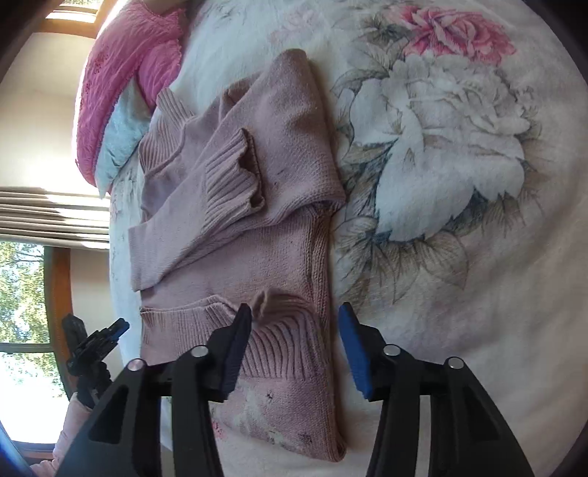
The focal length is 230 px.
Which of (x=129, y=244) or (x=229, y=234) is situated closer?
(x=229, y=234)

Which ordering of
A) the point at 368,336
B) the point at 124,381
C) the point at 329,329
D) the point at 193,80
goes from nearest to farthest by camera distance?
1. the point at 124,381
2. the point at 368,336
3. the point at 329,329
4. the point at 193,80

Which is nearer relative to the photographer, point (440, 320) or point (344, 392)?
point (440, 320)

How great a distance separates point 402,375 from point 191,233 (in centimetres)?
23.6

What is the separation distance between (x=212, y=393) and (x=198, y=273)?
8.24 inches

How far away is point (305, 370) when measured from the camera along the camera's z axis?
141 millimetres

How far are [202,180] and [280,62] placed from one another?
15.5 centimetres

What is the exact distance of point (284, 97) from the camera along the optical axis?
156 mm

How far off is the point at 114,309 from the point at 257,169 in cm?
68.4

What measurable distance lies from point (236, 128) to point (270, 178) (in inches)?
3.08

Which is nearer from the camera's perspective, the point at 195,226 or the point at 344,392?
the point at 344,392

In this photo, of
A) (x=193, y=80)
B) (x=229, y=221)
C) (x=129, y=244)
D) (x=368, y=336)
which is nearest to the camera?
(x=368, y=336)

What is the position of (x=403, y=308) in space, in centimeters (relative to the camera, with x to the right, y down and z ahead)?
(6.5, 3.5, 12.1)

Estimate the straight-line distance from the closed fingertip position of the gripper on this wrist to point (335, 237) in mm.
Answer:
56

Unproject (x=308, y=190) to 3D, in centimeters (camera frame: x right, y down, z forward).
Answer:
(0.9, -3.9, 14.4)

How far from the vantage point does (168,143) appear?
0.32m

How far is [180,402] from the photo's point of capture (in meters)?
0.05

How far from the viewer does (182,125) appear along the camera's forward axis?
0.27 m

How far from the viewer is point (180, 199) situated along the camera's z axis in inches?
11.23

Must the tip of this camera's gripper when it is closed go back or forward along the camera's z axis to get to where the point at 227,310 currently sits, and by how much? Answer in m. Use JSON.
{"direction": "forward", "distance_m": 0.073}

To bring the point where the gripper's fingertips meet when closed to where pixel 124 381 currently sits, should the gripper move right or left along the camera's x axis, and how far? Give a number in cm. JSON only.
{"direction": "left", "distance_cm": 6.2}

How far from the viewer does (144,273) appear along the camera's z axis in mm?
384

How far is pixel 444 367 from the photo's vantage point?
65 millimetres

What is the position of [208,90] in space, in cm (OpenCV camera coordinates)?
(-12.3, -23.0, 24.7)

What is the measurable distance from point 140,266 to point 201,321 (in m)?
0.27

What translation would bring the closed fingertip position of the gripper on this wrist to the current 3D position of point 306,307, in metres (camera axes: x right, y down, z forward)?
(0.007, 0.002, 0.019)

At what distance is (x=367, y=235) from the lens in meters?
0.14
